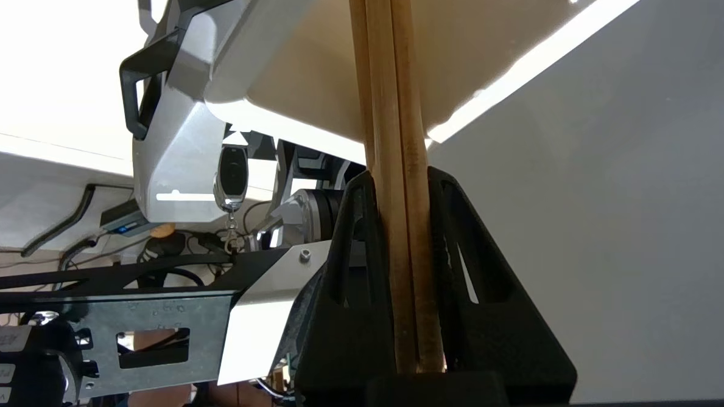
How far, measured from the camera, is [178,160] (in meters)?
0.62

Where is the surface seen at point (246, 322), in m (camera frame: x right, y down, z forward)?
(-0.097, 0.100, 0.333)

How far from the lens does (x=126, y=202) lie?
1126 mm

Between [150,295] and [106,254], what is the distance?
1.26 metres

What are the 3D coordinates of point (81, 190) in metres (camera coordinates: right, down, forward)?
(-0.757, -0.036, 1.067)

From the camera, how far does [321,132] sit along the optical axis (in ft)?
0.41

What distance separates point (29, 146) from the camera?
911 millimetres

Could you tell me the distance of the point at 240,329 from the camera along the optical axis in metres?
0.34

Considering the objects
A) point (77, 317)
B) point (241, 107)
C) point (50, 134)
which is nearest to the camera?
point (241, 107)

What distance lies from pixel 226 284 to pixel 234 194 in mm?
85

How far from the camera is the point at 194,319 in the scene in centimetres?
32.0

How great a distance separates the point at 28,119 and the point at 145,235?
497mm

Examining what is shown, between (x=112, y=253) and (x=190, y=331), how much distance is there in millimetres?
1225

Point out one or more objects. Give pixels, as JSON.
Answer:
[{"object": "chopsticks", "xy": [396, 162]}]

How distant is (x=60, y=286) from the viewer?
0.28 meters

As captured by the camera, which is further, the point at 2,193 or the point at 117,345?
the point at 2,193

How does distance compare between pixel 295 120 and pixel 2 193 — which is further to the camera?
pixel 2 193

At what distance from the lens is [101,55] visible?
742mm
